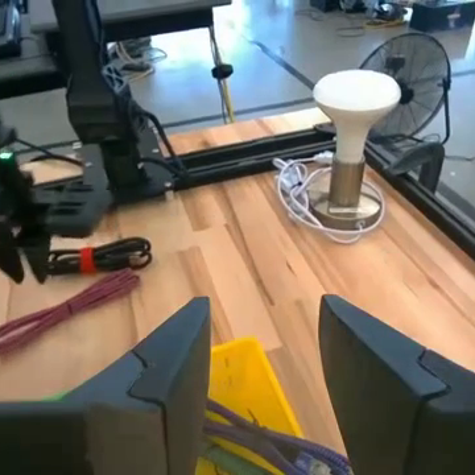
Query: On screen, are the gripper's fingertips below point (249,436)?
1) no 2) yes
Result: 1
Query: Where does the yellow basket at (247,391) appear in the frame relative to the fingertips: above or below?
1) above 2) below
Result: 2
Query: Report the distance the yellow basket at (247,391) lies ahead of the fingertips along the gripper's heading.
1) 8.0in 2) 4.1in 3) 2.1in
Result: 1
